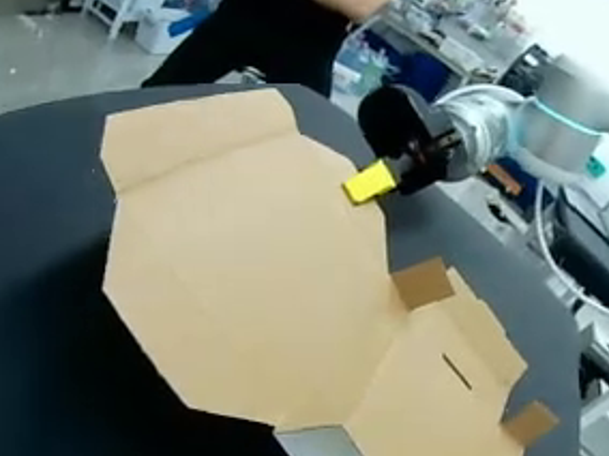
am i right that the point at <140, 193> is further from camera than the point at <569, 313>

Nope

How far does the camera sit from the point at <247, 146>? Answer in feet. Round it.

About 1 ft

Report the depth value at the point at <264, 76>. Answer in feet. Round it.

About 4 ft

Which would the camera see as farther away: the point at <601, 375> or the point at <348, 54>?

The point at <348, 54>

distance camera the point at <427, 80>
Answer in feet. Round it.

About 14 ft

